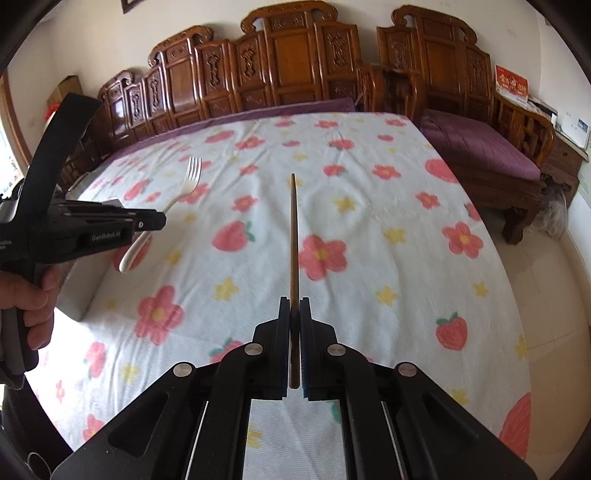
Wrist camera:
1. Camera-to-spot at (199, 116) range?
114 cm.
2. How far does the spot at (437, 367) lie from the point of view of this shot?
14 cm.
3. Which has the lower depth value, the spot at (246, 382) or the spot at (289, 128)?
The spot at (246, 382).
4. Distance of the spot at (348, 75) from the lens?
88 cm.
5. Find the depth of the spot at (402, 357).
15 cm.
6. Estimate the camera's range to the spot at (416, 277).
19 cm.
